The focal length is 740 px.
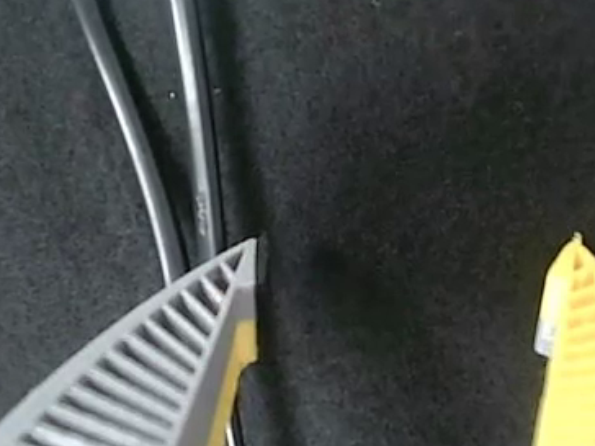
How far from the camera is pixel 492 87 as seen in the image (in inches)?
4.56

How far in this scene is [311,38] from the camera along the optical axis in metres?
0.122

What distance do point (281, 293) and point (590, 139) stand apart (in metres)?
0.058

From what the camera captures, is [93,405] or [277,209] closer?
[93,405]

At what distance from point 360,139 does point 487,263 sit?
0.029m

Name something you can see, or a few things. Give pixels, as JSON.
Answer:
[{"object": "thin black cord", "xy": [195, 126]}]

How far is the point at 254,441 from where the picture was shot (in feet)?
0.458

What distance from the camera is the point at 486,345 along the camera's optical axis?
12.4cm

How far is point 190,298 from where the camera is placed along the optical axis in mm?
112

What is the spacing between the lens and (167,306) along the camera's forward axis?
110 mm

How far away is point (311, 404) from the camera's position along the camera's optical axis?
13.5cm

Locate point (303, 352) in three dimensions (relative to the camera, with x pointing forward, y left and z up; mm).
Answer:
(133, -1, -23)

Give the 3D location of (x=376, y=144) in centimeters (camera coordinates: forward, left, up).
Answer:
(12.3, -1.3, 1.3)

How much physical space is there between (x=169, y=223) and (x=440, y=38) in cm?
5.8

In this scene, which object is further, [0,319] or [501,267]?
[0,319]

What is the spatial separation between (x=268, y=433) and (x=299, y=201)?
43 mm

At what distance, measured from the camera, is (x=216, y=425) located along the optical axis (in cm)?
10.3

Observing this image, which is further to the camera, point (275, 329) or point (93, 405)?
point (275, 329)
